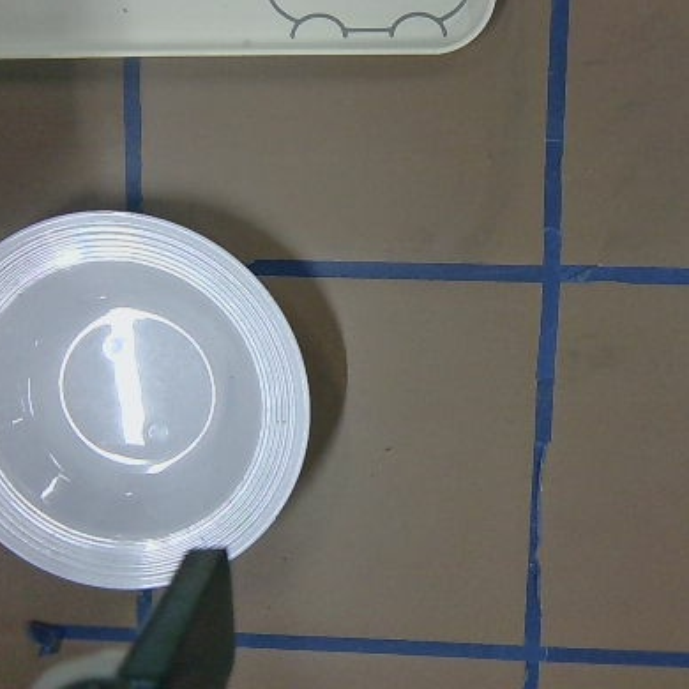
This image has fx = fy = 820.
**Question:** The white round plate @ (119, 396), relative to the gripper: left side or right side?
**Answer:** left

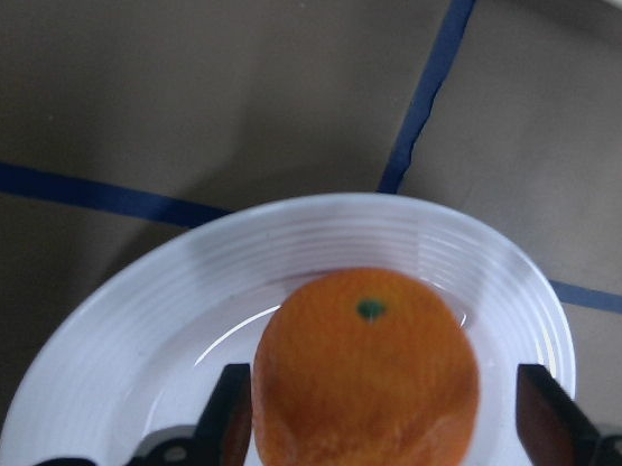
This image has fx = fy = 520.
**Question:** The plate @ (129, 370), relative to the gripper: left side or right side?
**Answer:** left

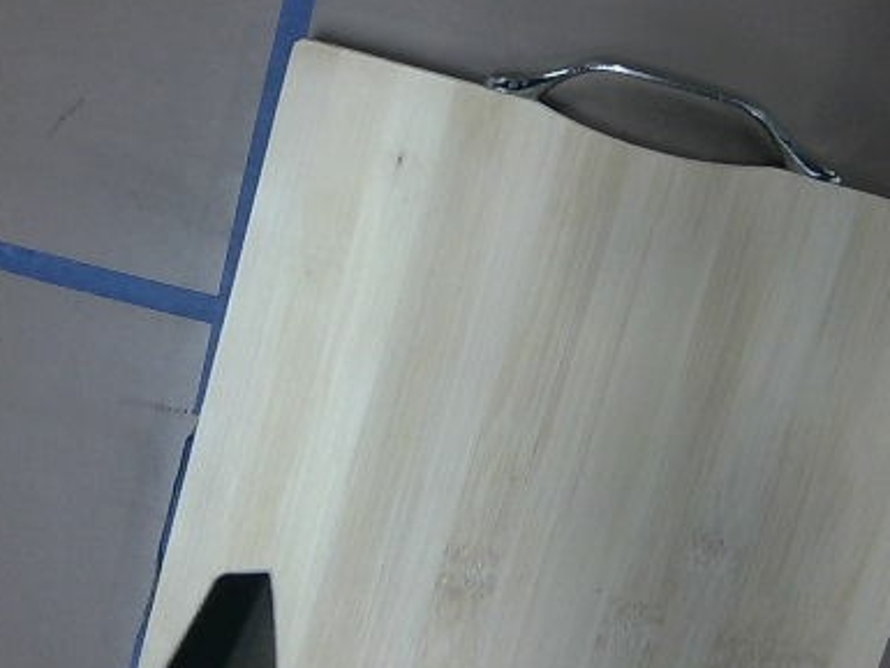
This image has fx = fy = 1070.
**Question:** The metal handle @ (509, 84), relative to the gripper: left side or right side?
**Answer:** left

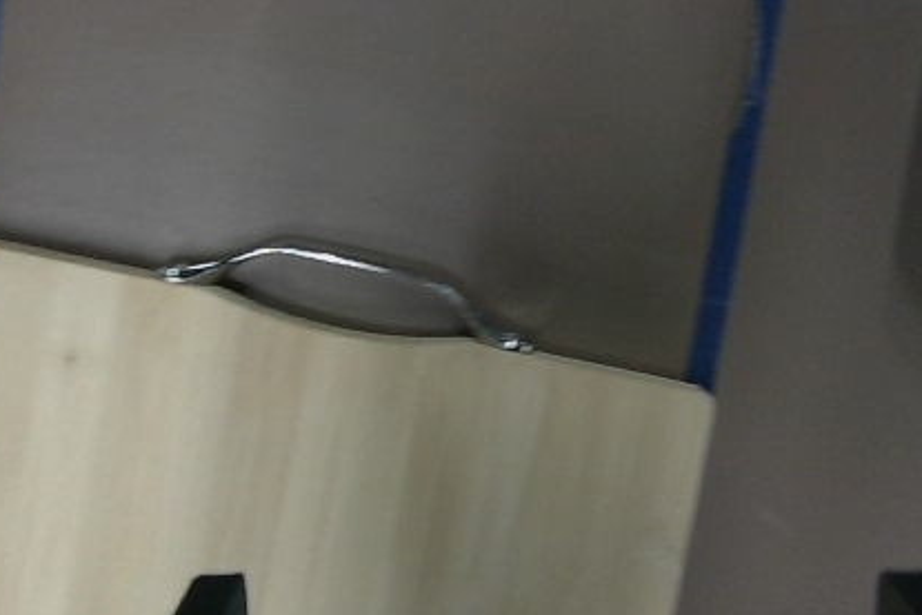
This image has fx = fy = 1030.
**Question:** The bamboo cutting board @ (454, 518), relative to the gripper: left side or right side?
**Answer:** left

